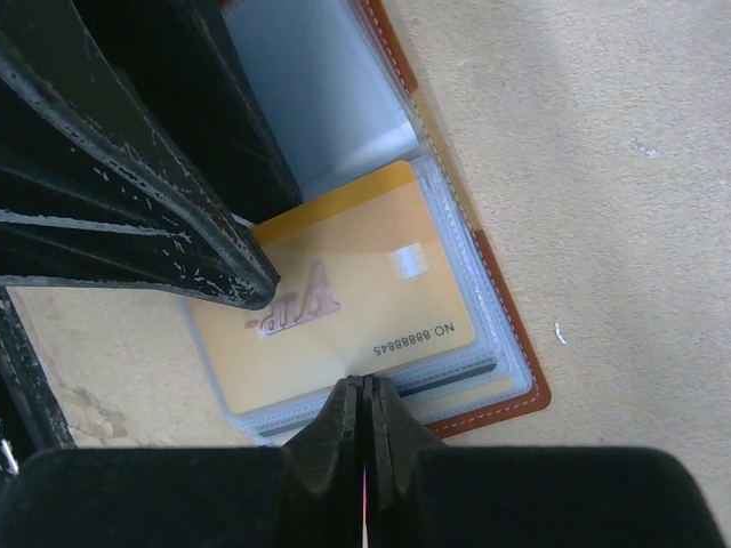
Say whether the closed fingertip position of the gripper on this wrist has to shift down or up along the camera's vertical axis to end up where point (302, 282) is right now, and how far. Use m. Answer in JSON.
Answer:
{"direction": "up", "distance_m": 0.035}

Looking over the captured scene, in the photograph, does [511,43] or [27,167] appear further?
[511,43]

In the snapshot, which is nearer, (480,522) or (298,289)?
(480,522)

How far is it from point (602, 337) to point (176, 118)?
13.4 centimetres

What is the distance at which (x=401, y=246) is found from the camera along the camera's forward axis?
143mm

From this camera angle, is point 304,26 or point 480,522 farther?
point 304,26

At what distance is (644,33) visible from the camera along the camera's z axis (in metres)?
0.127

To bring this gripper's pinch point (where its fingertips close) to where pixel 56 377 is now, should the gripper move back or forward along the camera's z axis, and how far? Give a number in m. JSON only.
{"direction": "forward", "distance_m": 0.064}

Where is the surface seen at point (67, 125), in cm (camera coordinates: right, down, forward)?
(-4.6, -2.3, 7.6)

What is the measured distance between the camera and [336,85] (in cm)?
14.5

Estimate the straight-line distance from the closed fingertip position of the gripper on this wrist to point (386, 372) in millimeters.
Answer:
11

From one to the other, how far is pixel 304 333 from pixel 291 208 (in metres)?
0.039

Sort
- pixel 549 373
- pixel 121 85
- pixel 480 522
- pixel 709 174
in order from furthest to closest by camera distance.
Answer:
pixel 549 373
pixel 709 174
pixel 121 85
pixel 480 522

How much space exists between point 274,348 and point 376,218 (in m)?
0.053

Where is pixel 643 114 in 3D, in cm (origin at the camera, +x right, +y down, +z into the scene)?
(7.4, -4.2, 13.1)

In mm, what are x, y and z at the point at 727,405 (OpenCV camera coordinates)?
(103, 38, 138)

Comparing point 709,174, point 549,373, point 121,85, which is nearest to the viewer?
point 121,85

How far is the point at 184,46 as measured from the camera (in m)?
0.114

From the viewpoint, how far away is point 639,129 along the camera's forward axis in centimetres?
13.1

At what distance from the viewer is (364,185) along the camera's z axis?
14.2cm

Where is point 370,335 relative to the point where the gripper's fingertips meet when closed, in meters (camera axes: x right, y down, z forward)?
(0.002, -0.019, 0.004)

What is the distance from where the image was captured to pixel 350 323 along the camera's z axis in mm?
150

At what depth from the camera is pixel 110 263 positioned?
12.0cm

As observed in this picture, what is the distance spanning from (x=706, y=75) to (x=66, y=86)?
5.64 inches

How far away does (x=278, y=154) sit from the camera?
0.457 feet

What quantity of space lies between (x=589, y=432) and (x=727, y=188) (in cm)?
7.9

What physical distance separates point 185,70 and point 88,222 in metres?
0.044
